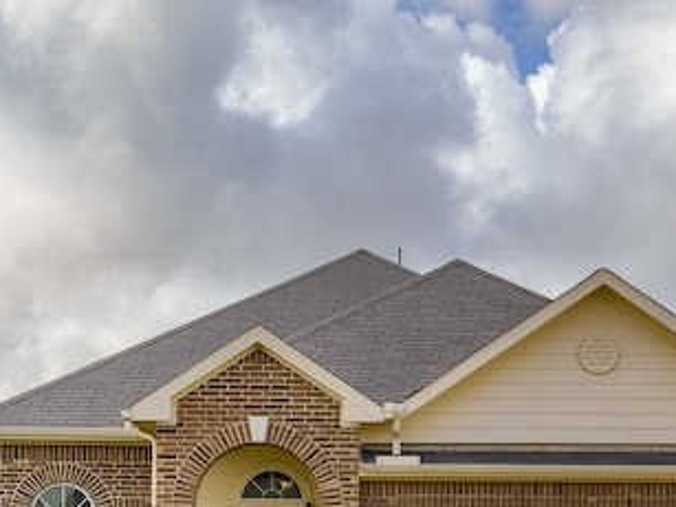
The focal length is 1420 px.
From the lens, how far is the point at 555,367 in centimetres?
1834

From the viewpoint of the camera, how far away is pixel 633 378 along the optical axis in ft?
59.9

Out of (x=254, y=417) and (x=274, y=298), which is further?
(x=274, y=298)

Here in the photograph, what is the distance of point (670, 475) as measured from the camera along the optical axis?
17.7 metres

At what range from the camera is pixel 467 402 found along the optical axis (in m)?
18.4

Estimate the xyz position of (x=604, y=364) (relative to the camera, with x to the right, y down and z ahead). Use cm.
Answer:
(347, 145, 1826)

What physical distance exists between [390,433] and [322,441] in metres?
0.95

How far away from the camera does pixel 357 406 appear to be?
17774 mm

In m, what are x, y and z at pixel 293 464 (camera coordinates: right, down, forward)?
(-0.61, 2.90, 19.56)

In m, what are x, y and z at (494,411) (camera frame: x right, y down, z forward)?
(2.03, 2.05, 18.31)

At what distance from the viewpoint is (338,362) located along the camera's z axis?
20.3 meters

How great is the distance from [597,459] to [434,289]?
542cm

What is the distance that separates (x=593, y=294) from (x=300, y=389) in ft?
13.0

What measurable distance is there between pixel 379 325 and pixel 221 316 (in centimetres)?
300

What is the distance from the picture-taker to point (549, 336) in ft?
60.2

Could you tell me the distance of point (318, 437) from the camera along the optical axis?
704 inches

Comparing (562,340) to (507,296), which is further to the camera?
(507,296)

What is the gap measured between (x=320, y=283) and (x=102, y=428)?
5.69 m

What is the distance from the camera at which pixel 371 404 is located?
17.8m

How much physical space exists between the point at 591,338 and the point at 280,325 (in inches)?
237

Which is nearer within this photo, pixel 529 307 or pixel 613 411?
pixel 613 411
